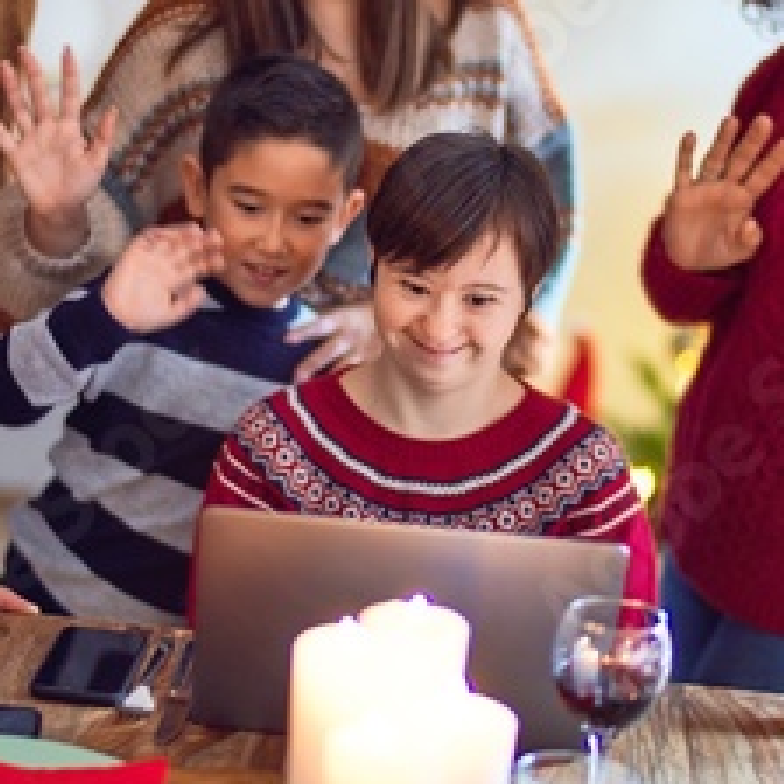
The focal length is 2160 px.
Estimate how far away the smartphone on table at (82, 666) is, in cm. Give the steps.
Opposite edges: (38, 668), (141, 668)
True span ≈ 8.1 cm
Span in pixels = 141 − 38 = 103 px
Depth = focal length × true span / span in pixels = 2160 × 8.1 / 103 = 169.9 cm
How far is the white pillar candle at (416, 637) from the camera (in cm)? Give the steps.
Opposite edges: (364, 609), (465, 687)
True span ≈ 8.2 cm
Span in pixels = √((465 − 364)² + (687 − 609)²) = 128 px
Depth = focal length × true span / span in pixels = 2160 × 8.2 / 128 = 138.4 cm
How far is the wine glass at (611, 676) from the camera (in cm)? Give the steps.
Opposite edges: (596, 597), (596, 776)
True span ≈ 11.6 cm
Span in pixels = 776 − 597 = 179 px
Depth = focal length × true span / span in pixels = 2160 × 11.6 / 179 = 140.0 cm
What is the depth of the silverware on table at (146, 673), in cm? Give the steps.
Opposite edges: (168, 638), (131, 717)
True span ≈ 6.8 cm
Span in pixels = √((168 − 131)² + (717 − 638)²) = 87 px
Depth = focal length × true span / span in pixels = 2160 × 6.8 / 87 = 168.8 cm
